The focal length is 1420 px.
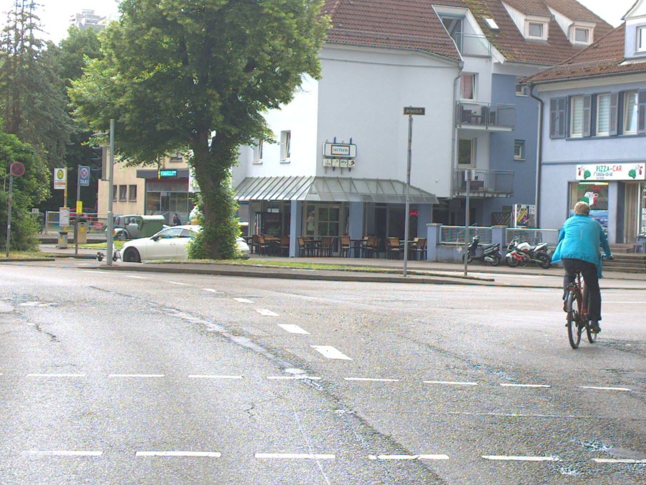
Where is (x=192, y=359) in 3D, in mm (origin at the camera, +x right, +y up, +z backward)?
(-1317, -1164, -14327)

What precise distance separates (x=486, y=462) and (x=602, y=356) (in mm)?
8155

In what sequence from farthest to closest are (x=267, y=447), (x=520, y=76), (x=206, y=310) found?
(x=520, y=76), (x=206, y=310), (x=267, y=447)

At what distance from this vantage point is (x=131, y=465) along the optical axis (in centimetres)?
843

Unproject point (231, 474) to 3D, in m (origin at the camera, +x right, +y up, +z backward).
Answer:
(-0.53, -1.33, -8.26)

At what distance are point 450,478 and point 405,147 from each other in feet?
172

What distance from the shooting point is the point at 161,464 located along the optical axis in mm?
8365

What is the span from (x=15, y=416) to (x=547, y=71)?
55609 millimetres

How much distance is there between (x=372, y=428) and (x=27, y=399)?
2.86 meters

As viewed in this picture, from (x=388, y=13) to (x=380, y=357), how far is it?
47.5 meters

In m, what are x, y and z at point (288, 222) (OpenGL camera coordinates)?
(-1.57, 0.91, -65.71)

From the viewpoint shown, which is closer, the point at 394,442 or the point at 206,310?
the point at 394,442

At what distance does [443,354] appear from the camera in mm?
15869

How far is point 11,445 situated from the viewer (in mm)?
8927

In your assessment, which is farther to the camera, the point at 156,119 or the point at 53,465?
the point at 156,119

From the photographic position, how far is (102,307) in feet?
71.5

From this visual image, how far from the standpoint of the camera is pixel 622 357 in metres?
16.6

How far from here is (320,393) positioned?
471 inches

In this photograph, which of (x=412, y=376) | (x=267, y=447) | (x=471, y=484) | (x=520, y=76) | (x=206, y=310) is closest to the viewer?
(x=471, y=484)

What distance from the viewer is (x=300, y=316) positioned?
20939 mm

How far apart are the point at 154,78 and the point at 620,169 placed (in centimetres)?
2215

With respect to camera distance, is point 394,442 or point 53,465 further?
point 394,442

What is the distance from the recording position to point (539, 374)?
1417cm
